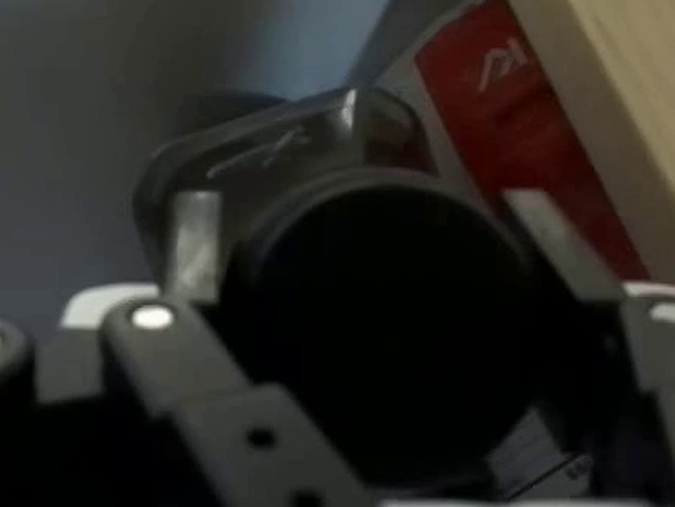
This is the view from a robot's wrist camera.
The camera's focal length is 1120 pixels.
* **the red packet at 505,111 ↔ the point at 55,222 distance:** 5.8 inches
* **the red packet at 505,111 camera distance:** 12.1 inches
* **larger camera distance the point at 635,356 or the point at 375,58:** the point at 375,58
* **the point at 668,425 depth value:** 4.3 inches
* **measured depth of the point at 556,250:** 6.2 inches
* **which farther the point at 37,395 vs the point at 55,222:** the point at 55,222
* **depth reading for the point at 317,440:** 3.9 inches
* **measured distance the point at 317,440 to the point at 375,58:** 9.8 inches
